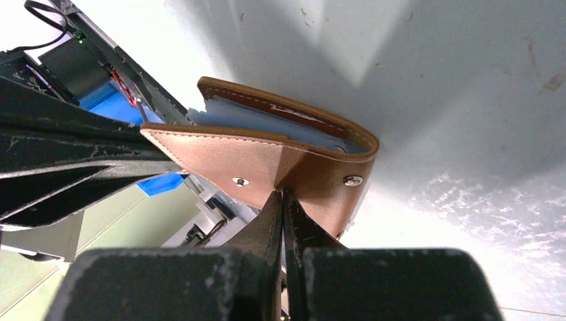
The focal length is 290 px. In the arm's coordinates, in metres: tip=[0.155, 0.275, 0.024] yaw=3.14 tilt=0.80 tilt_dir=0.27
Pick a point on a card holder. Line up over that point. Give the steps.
Card holder: pixel (267, 146)
Where the gripper would land: (306, 173)
Offset right in the picture ≈ -0.001 m
Offset up in the picture ≈ 0.055 m
Picture right, in the arm's axes = (cos(yaw), sin(yaw)) = (cos(3.14), sin(3.14)) = (-1.000, 0.002)
Picture up, in the arm's axes = (-sin(yaw), cos(yaw)) = (-0.002, -1.000)
Move = offset right * picture right + offset up * picture up = -0.001 * (-1.000, 0.002) + 0.055 * (-0.002, -1.000) = (0.001, -0.055) m
New position = tip + move = (0.155, 0.275) + (0.001, -0.055) = (0.156, 0.220) m
Length of the move = sqrt(0.001^2 + (-0.055)^2) = 0.055 m
Lined up before the move (within 0.02 m)? 0.055 >= 0.02, so no
